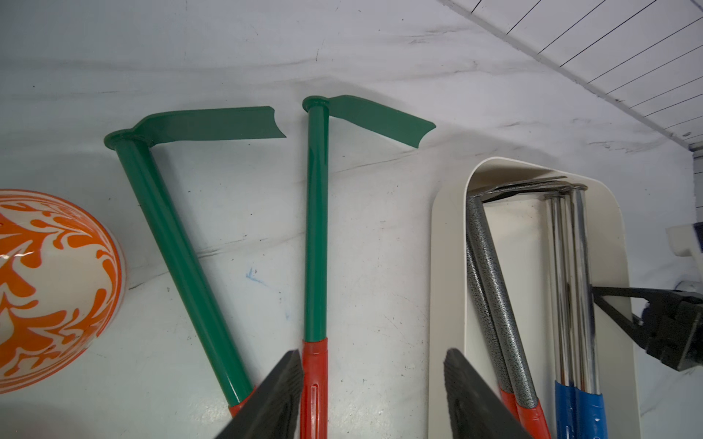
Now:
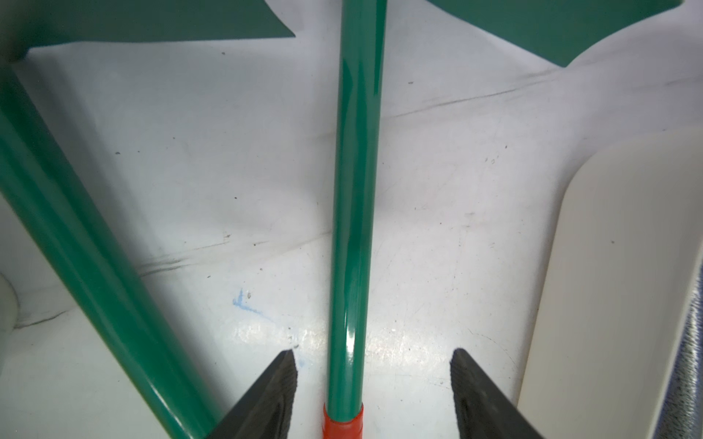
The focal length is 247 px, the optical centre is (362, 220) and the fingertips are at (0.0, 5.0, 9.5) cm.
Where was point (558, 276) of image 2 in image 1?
[435, 253]
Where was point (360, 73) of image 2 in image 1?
[317, 151]
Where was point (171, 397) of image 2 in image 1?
[214, 338]
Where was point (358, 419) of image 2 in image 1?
[324, 342]
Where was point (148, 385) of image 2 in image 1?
[203, 330]
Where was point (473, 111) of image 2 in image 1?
[377, 168]
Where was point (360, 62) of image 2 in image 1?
[317, 149]
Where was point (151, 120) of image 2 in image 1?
[209, 175]
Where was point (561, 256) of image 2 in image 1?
[435, 242]
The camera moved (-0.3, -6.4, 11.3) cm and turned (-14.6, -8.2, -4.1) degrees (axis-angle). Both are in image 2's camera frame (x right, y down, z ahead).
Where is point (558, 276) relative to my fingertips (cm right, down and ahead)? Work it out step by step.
Same point in image 1: (435, 253)
Lens distortion: small
Corrected for the turn = (435, 253) rotated by (14.6, 8.2, 4.1) degrees = (475, 196)
Shift in x = 475 - 558 = -83 px
Pixels from centre = 475 - 362 = 113 px
Depth = (focal length * move right - pixels from centre * move ahead) / shift = (247 * (-0.3) - 113 * 11.3) / (-83) = (-74.1 - 1276.9) / (-83) = -1351 / (-83) = 16.3 cm
Right of the camera ~ 12.9 cm
Down from the camera ~ 3.4 cm
From the fingertips = (right, down, depth) - fingertips = (12.9, 3.4, 16.3) - (0.0, 5.0, 9.5) = (12.9, -1.6, 6.8) cm
Between the fingers? no
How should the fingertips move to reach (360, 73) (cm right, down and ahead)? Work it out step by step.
Same point in image 1: (317, 151)
Lens distortion: small
Corrected for the turn = (317, 151) rotated by (14.6, 8.2, 4.1) degrees = (358, 76)
Shift in y = 76 - 73 = 3 px, too small to triangulate
Depth by eye ~ 11.4 cm
Right of the camera ~ -0.1 cm
Down from the camera ~ -6.4 cm
From the fingertips = (right, down, depth) - fingertips = (-0.1, -6.4, 11.4) - (0.0, 5.0, 9.5) = (-0.1, -11.4, 1.9) cm
Between the fingers? no
